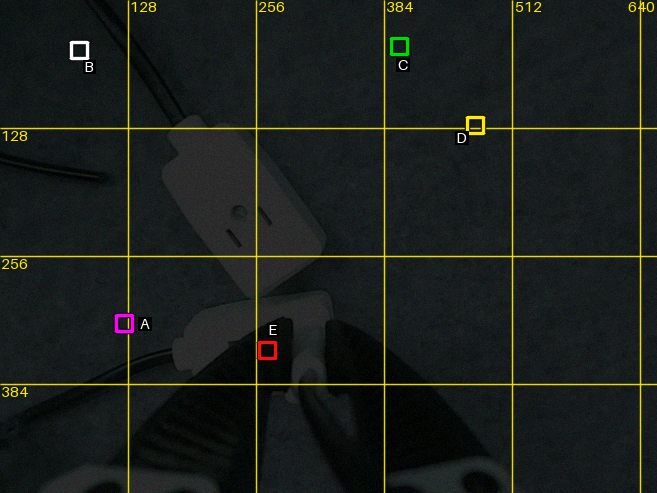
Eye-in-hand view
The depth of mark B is 14.6 cm.
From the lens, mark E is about 11.0 cm away.
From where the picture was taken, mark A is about 16.8 cm away.
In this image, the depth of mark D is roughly 14.8 cm.
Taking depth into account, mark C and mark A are 13.3 cm apart.
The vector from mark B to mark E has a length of 11.4 cm.
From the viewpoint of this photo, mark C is 14.3 cm away.
